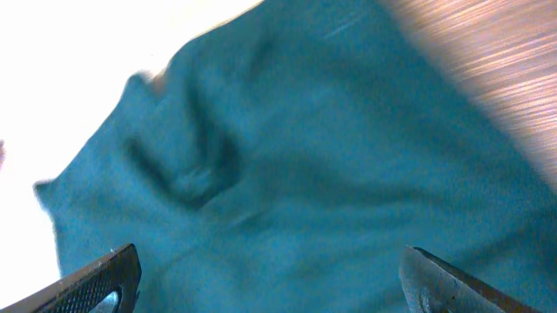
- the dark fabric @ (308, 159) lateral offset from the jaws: 0.029 m right.
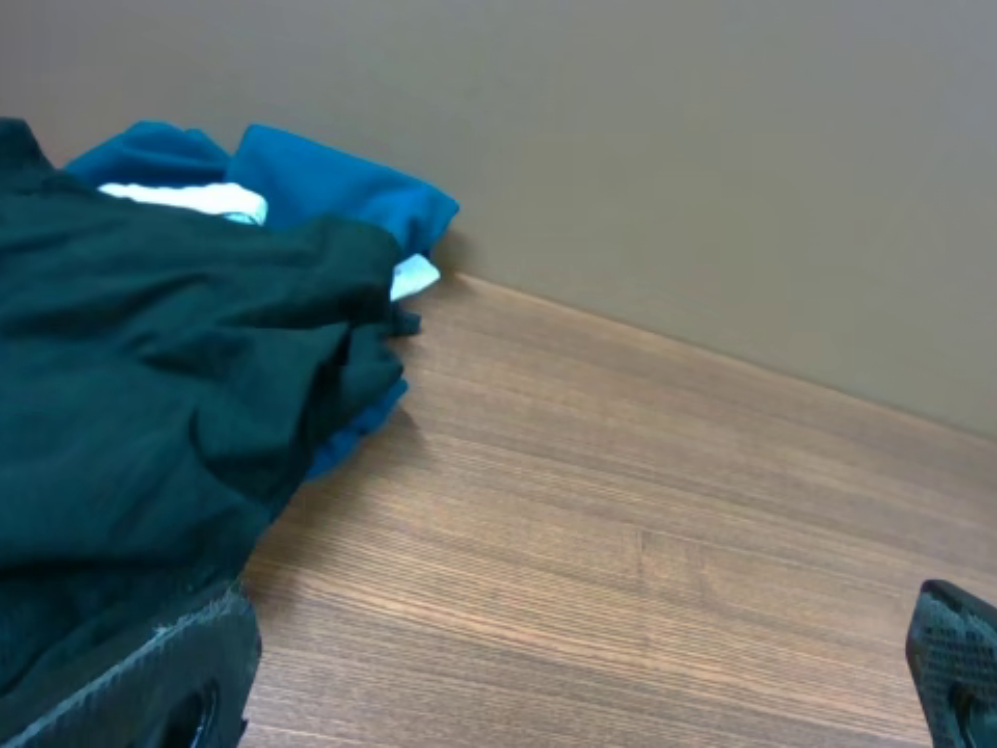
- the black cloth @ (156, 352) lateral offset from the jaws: 0.193 m left.
